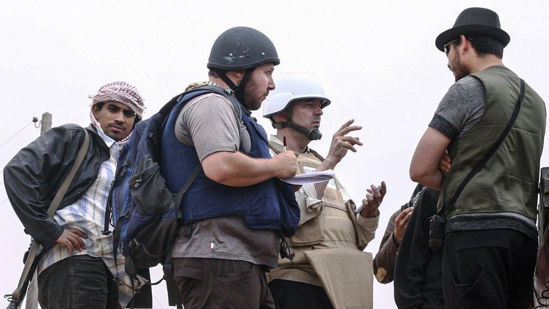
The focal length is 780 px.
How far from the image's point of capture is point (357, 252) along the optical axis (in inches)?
208

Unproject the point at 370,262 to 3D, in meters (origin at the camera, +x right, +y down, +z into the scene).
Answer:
(0.66, 0.73, 5.33)

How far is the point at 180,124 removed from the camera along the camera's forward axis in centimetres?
402

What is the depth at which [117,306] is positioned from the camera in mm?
5633

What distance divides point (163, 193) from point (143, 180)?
0.41ft

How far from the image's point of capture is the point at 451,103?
412 centimetres

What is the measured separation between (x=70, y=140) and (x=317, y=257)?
203 cm

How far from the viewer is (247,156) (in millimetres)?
3879

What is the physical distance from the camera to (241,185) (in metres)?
3.88

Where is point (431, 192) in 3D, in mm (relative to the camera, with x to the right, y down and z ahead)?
(933, 224, 4656)

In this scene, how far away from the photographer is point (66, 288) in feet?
17.2

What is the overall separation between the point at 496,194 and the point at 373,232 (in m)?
1.62

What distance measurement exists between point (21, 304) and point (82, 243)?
655mm

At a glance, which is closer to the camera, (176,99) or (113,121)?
(176,99)

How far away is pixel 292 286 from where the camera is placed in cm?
502

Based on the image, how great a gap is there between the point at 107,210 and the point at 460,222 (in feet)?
8.79

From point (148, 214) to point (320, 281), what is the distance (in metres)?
1.53

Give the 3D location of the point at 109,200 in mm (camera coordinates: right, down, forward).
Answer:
(-1169, 328, 5574)

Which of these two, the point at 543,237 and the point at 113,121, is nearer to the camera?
the point at 543,237

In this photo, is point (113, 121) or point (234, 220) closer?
point (234, 220)

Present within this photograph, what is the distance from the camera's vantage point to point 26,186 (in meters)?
5.33
